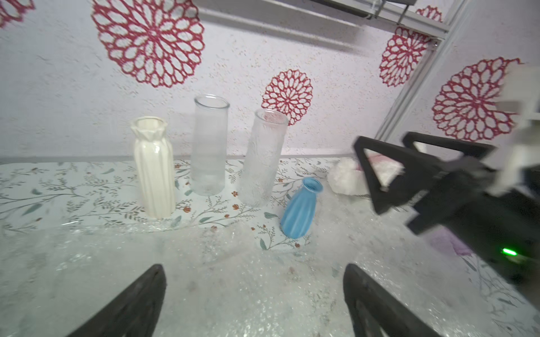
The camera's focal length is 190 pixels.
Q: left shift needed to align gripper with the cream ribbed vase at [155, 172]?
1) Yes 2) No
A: 1)
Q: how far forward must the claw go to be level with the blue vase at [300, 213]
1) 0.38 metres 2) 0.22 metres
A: 2)
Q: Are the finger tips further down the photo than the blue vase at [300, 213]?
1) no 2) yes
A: 2)
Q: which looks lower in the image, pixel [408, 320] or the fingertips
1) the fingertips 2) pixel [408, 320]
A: 2)
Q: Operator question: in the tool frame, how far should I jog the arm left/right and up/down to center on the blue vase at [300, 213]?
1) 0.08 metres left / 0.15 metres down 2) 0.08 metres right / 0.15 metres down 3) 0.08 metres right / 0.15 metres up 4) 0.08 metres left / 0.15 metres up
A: 2)
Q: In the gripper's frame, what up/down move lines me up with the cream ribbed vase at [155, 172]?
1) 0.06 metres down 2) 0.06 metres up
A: 1)
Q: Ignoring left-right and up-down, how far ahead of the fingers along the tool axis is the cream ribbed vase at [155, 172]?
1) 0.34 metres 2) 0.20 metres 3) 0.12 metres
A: 2)
